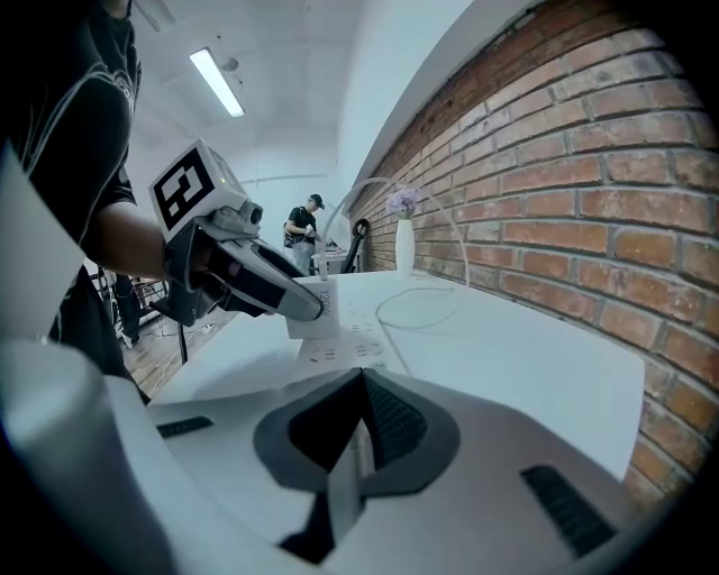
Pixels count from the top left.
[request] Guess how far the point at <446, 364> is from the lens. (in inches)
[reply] 6.6 in
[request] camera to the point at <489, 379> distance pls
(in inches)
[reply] 5.3 in
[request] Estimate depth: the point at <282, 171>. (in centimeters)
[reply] 244.9 cm
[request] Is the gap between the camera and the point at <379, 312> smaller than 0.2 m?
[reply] no
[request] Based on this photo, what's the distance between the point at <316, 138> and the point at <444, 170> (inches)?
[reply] 122.9 in
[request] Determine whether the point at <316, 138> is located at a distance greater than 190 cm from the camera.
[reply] yes
